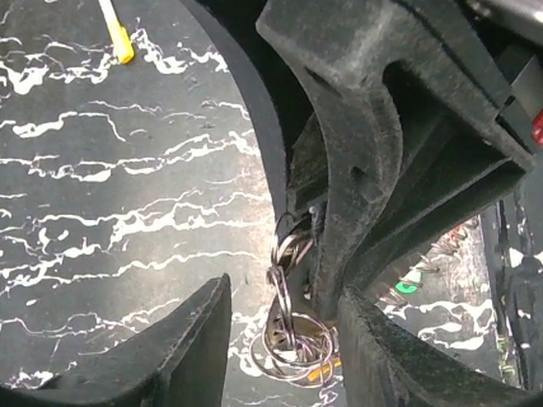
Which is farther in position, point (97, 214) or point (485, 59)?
point (97, 214)

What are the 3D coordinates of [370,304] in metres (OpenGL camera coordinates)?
(0.024, -0.024, -0.117)

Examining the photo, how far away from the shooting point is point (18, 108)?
1.647ft

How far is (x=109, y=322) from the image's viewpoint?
1.474 ft

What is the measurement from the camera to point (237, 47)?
4.02 inches

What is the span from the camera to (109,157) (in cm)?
47.7

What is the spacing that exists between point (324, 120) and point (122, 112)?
421 millimetres

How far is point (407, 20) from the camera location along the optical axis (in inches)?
2.51

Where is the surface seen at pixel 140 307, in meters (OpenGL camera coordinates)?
(-0.118, -0.093, -0.447)

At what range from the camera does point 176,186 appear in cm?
46.2

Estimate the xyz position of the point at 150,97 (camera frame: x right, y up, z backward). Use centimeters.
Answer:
(-11.4, 10.0, -48.1)

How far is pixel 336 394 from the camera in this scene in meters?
0.408

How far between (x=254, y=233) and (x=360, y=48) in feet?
1.253

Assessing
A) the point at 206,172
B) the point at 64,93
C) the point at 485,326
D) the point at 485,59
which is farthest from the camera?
the point at 64,93

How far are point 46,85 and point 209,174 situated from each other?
193 millimetres

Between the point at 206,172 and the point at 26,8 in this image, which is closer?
the point at 206,172

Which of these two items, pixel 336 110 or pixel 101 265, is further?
pixel 101 265

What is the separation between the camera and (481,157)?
0.125m

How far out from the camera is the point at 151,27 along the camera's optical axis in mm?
494

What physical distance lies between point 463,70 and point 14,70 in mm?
530

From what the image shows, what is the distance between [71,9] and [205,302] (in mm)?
483

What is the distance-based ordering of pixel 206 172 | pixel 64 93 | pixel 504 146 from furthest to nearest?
pixel 64 93 > pixel 206 172 > pixel 504 146

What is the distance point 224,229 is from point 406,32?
0.390m
